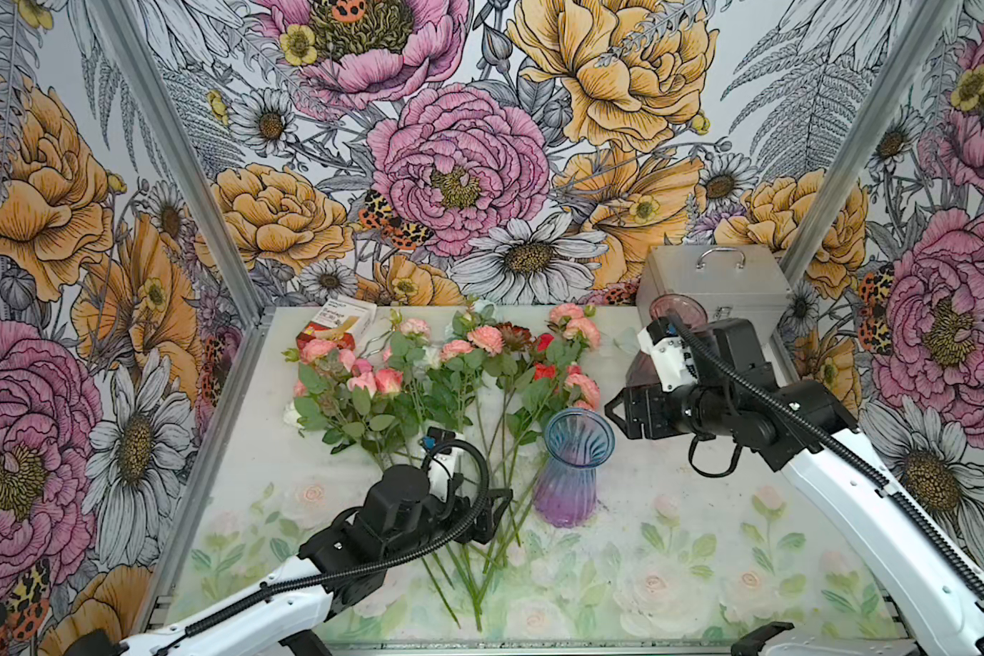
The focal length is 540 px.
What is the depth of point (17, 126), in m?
0.647
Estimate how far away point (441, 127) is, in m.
0.952
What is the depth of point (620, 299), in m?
1.269
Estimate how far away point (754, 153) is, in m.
0.989
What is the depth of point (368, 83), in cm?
89.9
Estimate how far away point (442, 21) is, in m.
0.829
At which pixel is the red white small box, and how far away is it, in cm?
(343, 319), 116.5 cm
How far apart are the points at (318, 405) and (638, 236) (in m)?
0.730
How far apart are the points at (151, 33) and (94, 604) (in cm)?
85.5
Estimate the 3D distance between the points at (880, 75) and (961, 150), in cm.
20.2
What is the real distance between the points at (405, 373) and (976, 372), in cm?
90.1
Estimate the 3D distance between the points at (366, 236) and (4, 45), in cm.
59.9
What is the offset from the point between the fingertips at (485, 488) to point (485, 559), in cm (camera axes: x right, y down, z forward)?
-0.1, 13.3, 7.5
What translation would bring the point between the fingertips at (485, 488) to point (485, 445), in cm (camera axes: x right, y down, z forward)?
-0.1, -3.2, 19.6
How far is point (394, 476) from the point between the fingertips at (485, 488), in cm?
21.2
